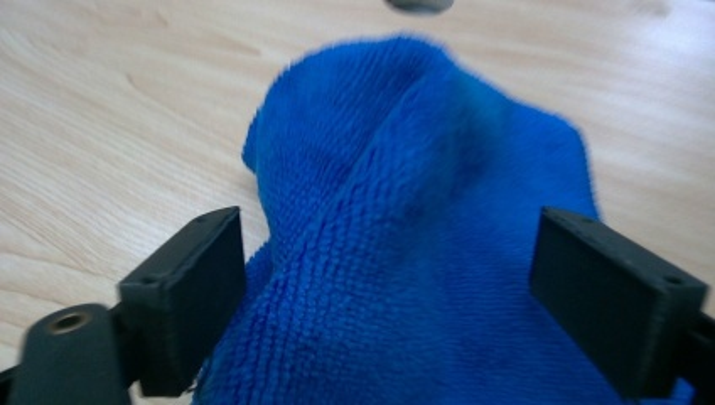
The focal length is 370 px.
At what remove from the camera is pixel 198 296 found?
0.068 metres

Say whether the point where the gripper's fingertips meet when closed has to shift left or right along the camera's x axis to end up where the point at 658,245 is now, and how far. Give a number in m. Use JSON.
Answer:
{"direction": "right", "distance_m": 0.116}

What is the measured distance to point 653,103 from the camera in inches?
7.76

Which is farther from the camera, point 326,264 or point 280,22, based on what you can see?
point 280,22

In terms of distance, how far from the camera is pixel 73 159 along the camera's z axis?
175mm

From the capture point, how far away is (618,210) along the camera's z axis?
160mm

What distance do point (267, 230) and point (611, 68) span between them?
0.216 metres

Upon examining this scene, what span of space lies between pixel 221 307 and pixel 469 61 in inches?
7.80

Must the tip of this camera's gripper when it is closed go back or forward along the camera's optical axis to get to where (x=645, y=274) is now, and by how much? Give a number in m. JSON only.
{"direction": "back", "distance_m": 0.051}

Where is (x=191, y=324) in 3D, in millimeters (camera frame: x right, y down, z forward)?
(-30, 22, 66)

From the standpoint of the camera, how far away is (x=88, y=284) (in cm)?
14.1

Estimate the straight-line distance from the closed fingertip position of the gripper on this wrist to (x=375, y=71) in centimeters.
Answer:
4.5

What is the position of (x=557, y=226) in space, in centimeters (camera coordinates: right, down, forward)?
(4.6, 0.6, 8.3)

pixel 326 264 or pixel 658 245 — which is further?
pixel 658 245

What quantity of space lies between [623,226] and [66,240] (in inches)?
9.22

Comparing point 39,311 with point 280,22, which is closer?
point 39,311

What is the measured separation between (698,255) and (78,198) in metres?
0.265

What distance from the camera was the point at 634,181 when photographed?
168 millimetres

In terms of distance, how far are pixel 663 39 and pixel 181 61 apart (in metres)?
0.297

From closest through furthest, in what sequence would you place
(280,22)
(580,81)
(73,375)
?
1. (73,375)
2. (580,81)
3. (280,22)

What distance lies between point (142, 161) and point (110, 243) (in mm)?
44

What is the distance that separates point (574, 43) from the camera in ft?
0.743

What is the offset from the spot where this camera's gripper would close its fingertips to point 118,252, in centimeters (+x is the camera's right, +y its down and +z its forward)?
(-10.6, 1.4, 3.6)

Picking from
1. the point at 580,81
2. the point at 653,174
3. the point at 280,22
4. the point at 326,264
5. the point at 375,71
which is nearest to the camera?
the point at 326,264

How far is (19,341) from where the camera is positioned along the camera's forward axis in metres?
0.124

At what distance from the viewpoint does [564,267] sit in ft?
0.266

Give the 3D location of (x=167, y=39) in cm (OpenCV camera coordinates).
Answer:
(-11.8, -10.2, 22.8)
